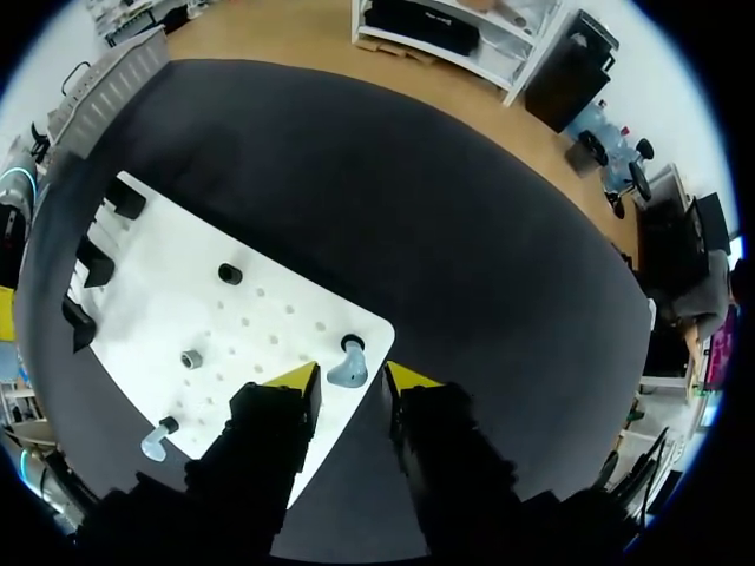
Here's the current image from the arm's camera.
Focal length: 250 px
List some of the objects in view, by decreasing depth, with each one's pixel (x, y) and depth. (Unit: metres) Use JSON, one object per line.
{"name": "white perforated board", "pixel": [189, 314], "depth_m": 0.132}
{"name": "black cylindrical part", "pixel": [229, 274], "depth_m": 0.129}
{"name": "grey metal nut", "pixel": [190, 360], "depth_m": 0.117}
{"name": "light blue plastic part", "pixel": [352, 373], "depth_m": 0.101}

